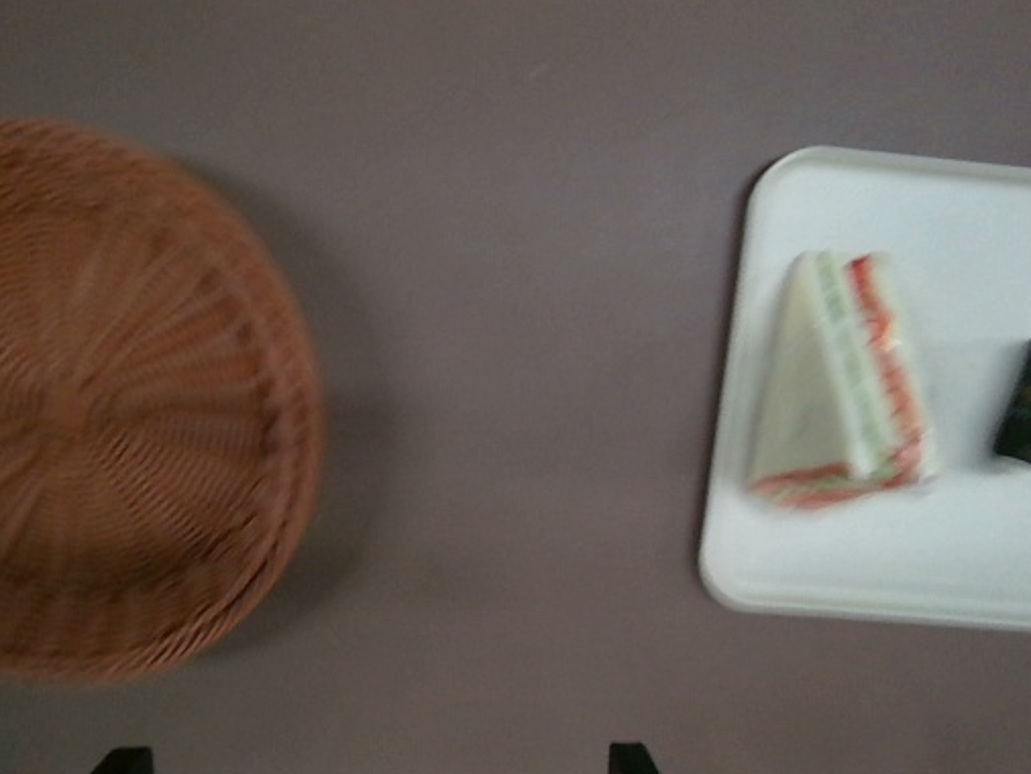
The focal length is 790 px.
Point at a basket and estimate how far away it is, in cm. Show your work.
Location: (82, 408)
Edge pixels: (79, 129), (79, 679)
Apparent span = 679 - 129 = 550 px
Physical span ≈ 28.5 cm
Depth = focal length × physical span / apparent span = 790 × 28.5 / 550 = 40.9 cm
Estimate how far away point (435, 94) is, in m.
0.429
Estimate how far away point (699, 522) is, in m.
0.470
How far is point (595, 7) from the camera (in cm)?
42.2
